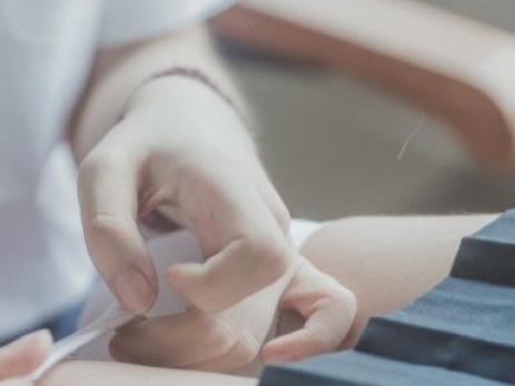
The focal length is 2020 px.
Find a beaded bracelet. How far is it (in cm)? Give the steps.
Location: (206, 82)
Edges: (166, 68), (253, 130)
Span in the image = √((253 − 166)² + (130 − 68)²) = 107 px
Actual span ≈ 5.3 cm
Depth = focal length × actual span / span in the image = 2020 × 5.3 / 107 = 100.1 cm
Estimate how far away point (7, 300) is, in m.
1.085
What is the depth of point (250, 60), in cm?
128.9
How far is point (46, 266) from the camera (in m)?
1.111
